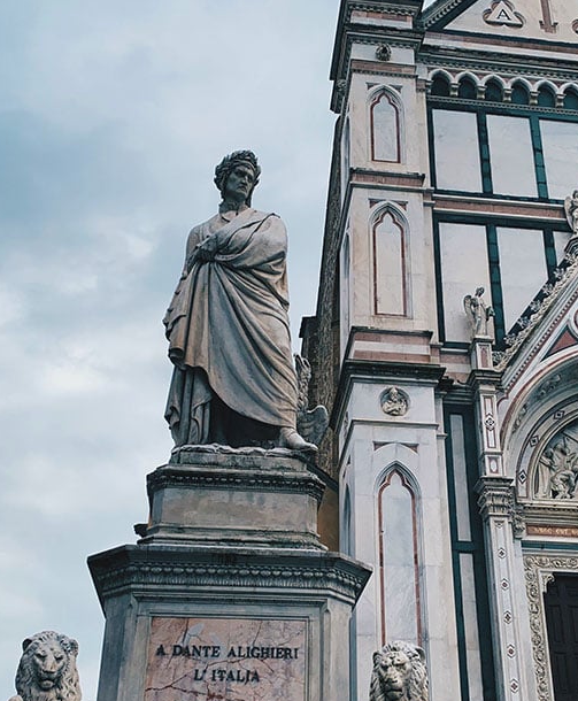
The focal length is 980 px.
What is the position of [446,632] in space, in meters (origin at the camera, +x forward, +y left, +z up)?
(14.88, -2.43, -4.36)

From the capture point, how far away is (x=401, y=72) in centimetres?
2057

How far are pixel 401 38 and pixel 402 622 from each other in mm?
12403

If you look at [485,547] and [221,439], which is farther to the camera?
[485,547]

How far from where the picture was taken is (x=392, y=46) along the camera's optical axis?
68.6 feet

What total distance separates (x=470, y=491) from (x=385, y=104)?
8296mm

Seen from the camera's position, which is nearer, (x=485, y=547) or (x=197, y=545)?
(x=197, y=545)

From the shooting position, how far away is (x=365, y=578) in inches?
312

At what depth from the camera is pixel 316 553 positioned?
756 centimetres

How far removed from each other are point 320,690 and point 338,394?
11.5 m

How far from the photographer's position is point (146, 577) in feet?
24.4

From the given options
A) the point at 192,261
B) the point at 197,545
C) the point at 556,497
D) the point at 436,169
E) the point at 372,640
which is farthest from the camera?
the point at 436,169

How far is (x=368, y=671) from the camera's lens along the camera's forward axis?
13828 millimetres

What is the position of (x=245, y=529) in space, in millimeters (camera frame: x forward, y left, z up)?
(8025, 357, -1462)

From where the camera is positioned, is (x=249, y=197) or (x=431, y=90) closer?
(x=249, y=197)

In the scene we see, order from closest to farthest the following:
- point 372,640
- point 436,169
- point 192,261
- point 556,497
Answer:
point 192,261 → point 372,640 → point 556,497 → point 436,169

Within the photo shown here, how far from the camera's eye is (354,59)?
67.7ft

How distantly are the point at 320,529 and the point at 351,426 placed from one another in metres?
2.68

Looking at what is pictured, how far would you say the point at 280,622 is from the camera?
7.42m

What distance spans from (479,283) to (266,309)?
34.1 ft

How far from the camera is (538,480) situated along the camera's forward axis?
17.3 metres

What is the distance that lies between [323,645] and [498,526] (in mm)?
9096

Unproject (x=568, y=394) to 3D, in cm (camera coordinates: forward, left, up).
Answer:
(1807, -521, -82)
